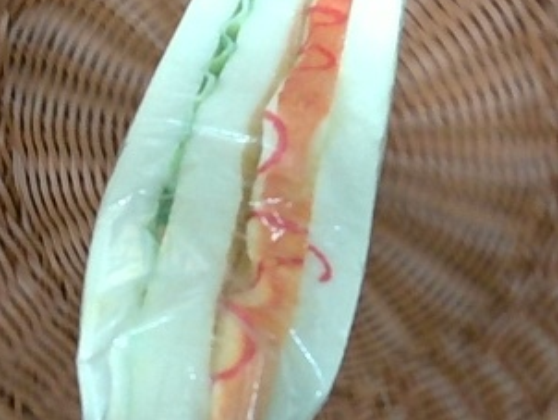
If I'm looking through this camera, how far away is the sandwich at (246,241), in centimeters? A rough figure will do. About 14 cm.
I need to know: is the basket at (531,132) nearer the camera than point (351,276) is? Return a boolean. False
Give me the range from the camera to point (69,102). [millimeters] I'd estimate 280 mm.
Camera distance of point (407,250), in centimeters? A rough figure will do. About 28 cm from the camera.
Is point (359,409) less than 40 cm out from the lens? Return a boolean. True
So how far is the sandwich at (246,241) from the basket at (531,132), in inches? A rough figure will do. They're about 7 in apart.
